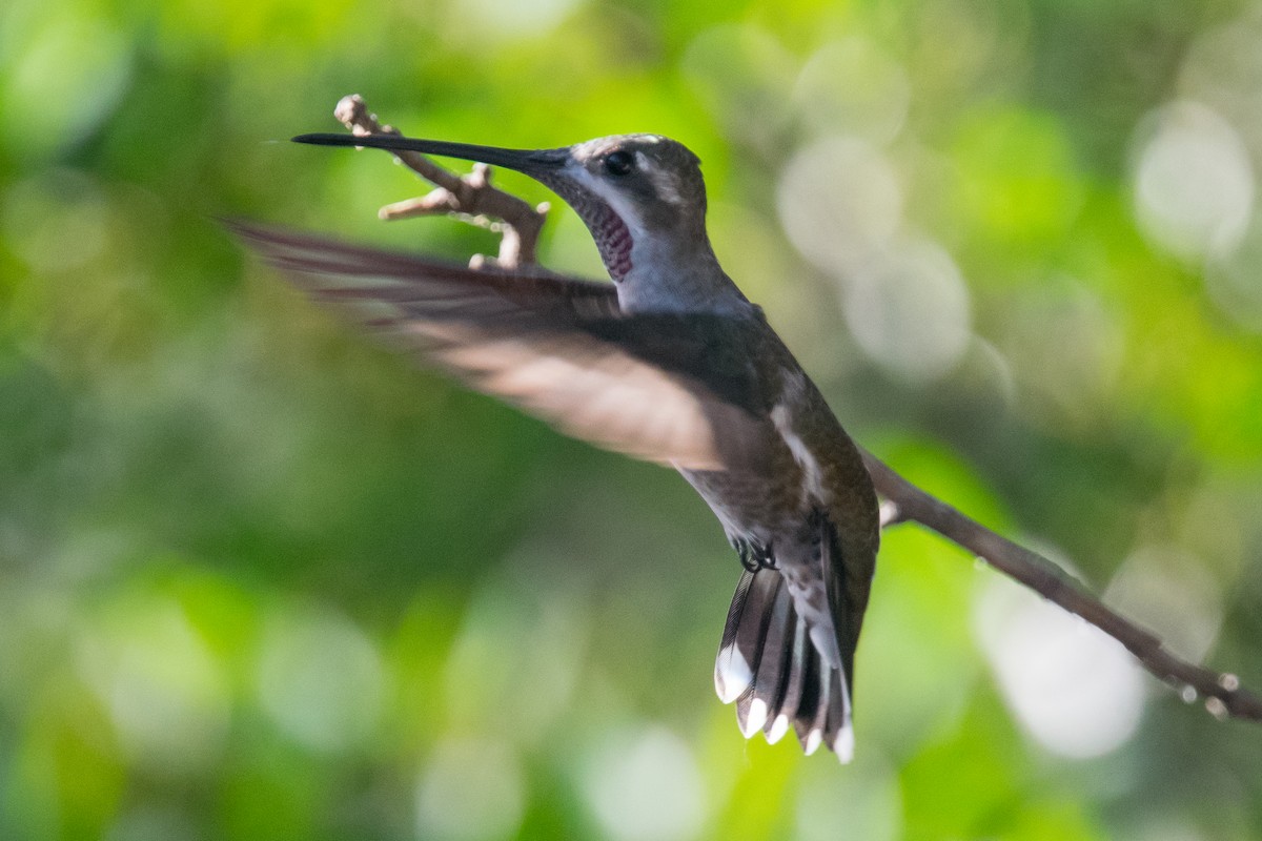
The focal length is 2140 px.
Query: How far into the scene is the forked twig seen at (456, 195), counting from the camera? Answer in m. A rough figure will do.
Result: 0.28 m
